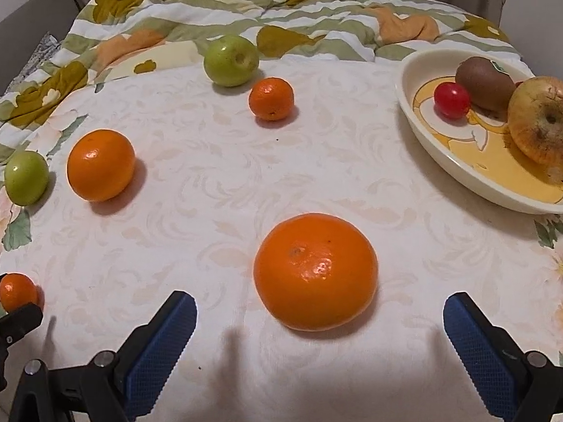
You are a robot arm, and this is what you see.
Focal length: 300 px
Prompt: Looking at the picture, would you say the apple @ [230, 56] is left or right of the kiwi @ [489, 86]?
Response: Left.

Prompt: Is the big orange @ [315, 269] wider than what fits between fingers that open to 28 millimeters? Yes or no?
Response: Yes.

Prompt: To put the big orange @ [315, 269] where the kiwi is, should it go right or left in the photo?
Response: Right.

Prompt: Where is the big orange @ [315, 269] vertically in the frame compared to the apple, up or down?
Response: Down.

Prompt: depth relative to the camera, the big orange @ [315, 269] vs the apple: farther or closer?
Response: Closer.

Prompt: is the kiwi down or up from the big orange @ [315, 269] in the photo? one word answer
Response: Up.

